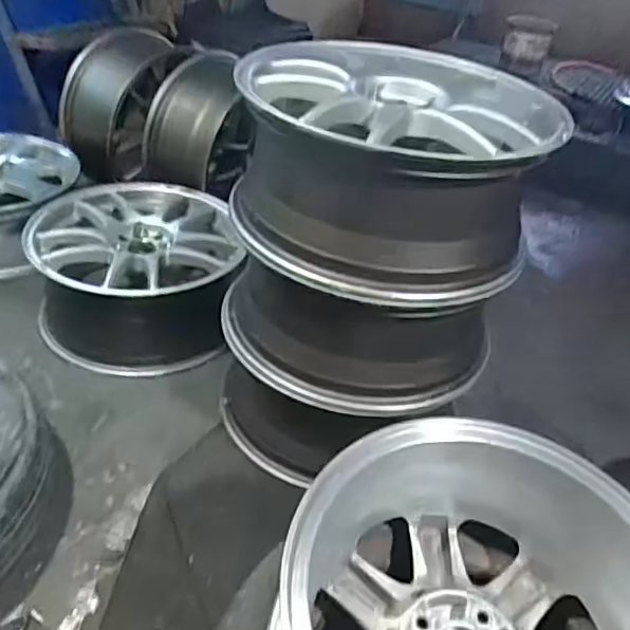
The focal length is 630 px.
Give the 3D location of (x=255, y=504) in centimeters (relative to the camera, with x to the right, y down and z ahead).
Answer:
(-9.8, 31.3, 104.0)

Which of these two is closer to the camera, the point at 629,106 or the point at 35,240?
the point at 35,240

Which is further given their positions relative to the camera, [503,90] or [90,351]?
[90,351]

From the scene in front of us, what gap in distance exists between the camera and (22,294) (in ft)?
4.435

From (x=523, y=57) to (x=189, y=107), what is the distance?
172.0 cm

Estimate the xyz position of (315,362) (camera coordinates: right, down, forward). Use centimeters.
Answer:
(0.1, 7.5, 101.0)

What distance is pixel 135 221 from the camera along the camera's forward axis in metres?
1.370

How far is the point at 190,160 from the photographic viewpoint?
1.511 meters

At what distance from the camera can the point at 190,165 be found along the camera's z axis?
152.3cm

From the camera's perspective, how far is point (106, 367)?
127.2 centimetres

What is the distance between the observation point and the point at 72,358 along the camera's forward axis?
1.284 meters

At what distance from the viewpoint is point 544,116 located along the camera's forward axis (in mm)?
918

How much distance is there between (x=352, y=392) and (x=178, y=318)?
0.509 m

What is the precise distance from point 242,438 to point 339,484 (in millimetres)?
502

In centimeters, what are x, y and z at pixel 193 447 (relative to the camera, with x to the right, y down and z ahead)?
(-21.4, 23.4, 111.4)

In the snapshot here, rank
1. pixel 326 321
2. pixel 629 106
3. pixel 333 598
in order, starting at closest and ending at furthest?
pixel 333 598
pixel 326 321
pixel 629 106

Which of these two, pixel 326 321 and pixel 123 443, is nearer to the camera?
pixel 326 321

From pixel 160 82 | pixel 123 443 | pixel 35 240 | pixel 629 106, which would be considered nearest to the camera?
pixel 123 443

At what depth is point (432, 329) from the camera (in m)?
0.984

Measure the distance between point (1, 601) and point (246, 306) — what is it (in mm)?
548

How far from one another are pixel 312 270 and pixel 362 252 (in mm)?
73

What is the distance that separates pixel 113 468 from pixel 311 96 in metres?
0.681

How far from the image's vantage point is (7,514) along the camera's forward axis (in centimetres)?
81.7
